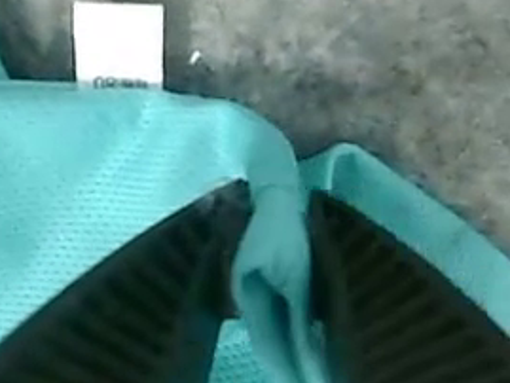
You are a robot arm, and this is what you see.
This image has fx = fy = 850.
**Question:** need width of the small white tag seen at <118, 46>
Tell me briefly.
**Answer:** The real width of the small white tag seen at <118, 46> is roughly 1.4 centimeters.

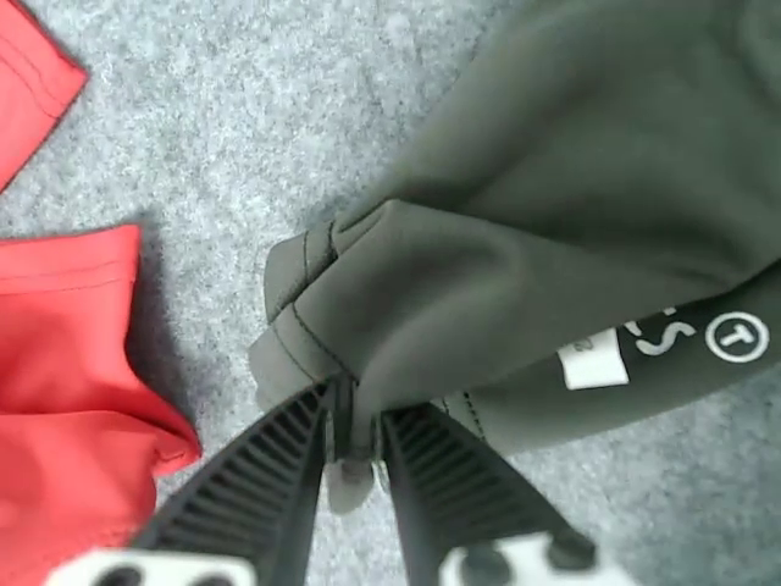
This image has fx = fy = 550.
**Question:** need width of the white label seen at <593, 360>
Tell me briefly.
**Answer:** The real width of the white label seen at <593, 360> is roughly 1.4 centimeters.

